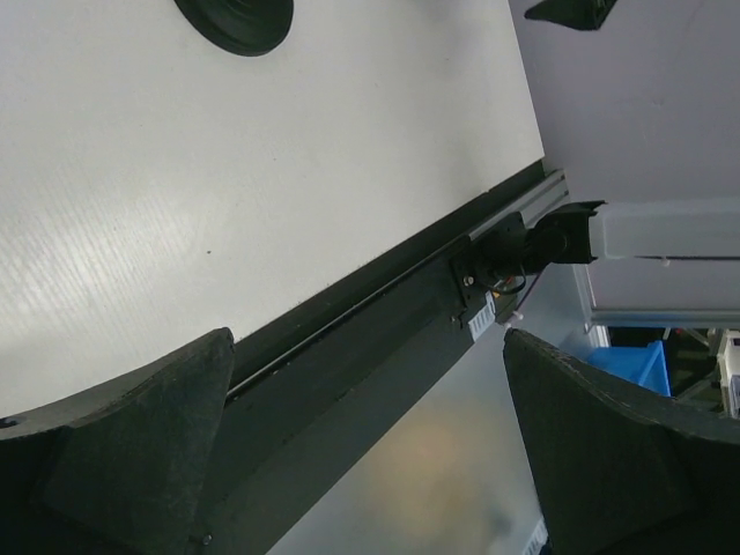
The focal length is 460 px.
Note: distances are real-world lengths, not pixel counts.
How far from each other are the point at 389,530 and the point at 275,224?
1.096 ft

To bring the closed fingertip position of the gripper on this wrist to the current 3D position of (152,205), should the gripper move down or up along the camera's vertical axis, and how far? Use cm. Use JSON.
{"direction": "up", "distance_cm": 7.4}

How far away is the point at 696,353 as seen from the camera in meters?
2.677

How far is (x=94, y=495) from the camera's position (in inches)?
2.96

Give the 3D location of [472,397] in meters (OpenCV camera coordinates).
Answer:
(0.130, 0.146, 0.589)

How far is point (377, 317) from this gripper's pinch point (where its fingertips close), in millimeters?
325

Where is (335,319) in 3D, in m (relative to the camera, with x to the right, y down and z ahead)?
(-0.035, 0.034, 0.441)

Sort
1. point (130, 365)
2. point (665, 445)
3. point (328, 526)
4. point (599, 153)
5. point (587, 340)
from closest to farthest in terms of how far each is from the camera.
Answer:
point (665, 445), point (130, 365), point (328, 526), point (599, 153), point (587, 340)

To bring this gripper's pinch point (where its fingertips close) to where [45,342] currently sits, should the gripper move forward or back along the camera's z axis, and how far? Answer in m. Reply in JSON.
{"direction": "forward", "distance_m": 0.125}

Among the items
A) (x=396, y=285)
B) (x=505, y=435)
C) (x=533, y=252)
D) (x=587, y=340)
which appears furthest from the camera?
(x=587, y=340)

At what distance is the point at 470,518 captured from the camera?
1.888 ft

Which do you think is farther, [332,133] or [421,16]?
[421,16]

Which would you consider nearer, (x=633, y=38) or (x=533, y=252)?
(x=533, y=252)

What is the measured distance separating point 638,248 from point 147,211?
0.467m

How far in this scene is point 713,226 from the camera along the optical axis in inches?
16.87

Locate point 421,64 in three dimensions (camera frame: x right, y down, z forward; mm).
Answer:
(59, -265, 543)

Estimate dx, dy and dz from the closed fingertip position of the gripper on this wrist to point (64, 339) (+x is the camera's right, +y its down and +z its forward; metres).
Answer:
(-0.191, 0.017, 0.131)

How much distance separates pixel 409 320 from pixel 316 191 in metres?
0.178

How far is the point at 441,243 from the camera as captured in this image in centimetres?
56.1

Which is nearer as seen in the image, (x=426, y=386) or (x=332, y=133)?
(x=332, y=133)

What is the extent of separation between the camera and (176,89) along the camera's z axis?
33.6 cm

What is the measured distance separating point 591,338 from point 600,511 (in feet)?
2.907

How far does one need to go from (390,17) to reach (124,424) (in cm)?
53.8

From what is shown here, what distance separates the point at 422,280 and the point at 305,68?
0.832 feet

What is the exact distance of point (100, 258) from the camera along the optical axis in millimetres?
296

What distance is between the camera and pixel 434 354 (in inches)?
20.95

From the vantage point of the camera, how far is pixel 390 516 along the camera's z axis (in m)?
0.474
